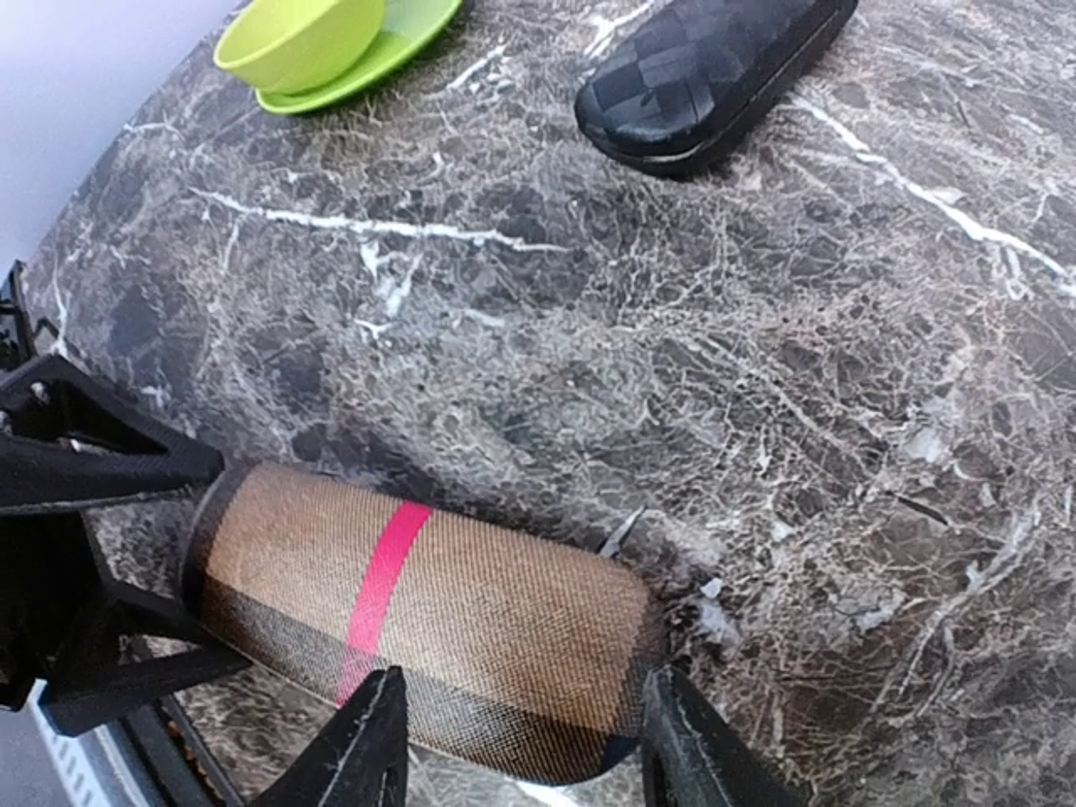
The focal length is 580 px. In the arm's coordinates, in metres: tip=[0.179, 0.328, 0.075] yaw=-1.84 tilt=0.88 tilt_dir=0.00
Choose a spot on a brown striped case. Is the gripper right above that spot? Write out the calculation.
Brown striped case: at (525, 639)
Spot straight below the gripper: (561, 684)
Gap right in the picture ≈ -0.008 m
Gap up in the picture ≈ 0.010 m
Picture right, in the arm's axes = (cos(yaw), sin(yaw)) = (cos(-1.84), sin(-1.84)) = (-0.266, -0.964)
Picture up, in the arm's axes = (-sin(yaw), cos(yaw)) = (0.964, -0.266)
Move = gap right * picture right + gap up * picture up = -0.008 * (-0.266, -0.964) + 0.010 * (0.964, -0.266) = (0.012, 0.005) m
Goal = tip + move = (0.179, 0.328) + (0.012, 0.005) = (0.191, 0.333) m
Distance to move = sqrt(0.012^2 + 0.005^2) = 0.013 m
Lined up (within 0.02 m)? 0.013 < 0.02, so yes
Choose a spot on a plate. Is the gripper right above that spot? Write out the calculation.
Plate: at (412, 26)
Spot straight below the gripper: (561, 684)
Gap right in the picture ≈ -0.084 m
Gap up in the picture ≈ 0.327 m
Picture right, in the arm's axes = (cos(yaw), sin(yaw)) = (cos(-1.84), sin(-1.84)) = (-0.266, -0.964)
Picture up, in the arm's axes = (-sin(yaw), cos(yaw)) = (0.964, -0.266)
Move = gap right * picture right + gap up * picture up = -0.084 * (-0.266, -0.964) + 0.327 * (0.964, -0.266) = (0.338, -0.006) m
Goal = tip + move = (0.179, 0.328) + (0.338, -0.006) = (0.517, 0.322) m
Distance to move = sqrt(0.338^2 + (-0.006)^2) = 0.338 m
Lined up (within 0.02 m)? 0.338 >= 0.02, so no
